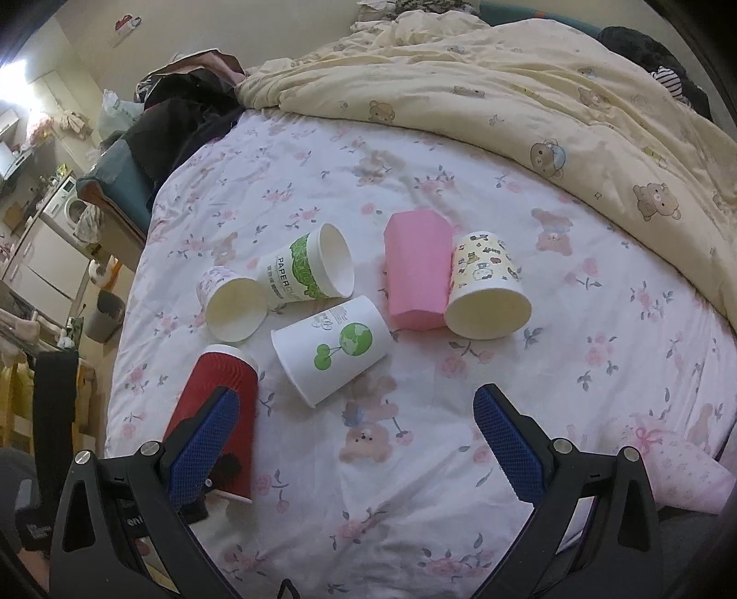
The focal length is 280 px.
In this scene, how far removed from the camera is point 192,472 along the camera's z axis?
0.067 meters

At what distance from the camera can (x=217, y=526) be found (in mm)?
181

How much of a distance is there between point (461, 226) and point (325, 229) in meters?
0.145

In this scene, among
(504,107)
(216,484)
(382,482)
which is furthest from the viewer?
(504,107)

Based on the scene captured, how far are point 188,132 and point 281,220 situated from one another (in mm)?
754

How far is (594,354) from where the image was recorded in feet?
0.576

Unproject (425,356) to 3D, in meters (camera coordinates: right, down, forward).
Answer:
(0.059, 0.043, 0.234)

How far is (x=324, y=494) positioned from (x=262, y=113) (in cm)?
90.3

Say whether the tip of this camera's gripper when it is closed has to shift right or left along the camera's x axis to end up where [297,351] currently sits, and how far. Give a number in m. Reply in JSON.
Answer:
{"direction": "left", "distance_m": 0.043}

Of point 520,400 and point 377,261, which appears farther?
point 377,261

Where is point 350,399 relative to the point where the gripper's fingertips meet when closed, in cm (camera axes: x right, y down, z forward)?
(-0.6, 4.3, 10.4)

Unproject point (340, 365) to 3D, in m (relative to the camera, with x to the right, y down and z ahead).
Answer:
(-0.012, 0.042, 0.202)

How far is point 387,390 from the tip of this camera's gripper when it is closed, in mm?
107

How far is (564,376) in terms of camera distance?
182 millimetres

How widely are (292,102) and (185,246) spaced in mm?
427

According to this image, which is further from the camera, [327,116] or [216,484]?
[327,116]

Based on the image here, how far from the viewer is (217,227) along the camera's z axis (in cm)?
41.1

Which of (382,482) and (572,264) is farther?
(572,264)

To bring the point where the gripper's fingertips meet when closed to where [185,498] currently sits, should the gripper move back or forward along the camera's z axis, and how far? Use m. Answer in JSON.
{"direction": "back", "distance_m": 0.070}

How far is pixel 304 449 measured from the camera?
0.716ft

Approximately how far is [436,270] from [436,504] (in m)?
0.184

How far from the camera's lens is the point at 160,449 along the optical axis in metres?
0.063

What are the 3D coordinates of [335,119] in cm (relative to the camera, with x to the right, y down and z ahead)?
(-4.5, -38.7, 49.6)

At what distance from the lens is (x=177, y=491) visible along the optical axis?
0.056 m

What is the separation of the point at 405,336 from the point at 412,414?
0.069 metres

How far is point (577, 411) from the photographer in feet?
0.525

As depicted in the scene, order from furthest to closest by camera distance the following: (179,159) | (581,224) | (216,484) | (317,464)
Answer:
(179,159)
(581,224)
(317,464)
(216,484)
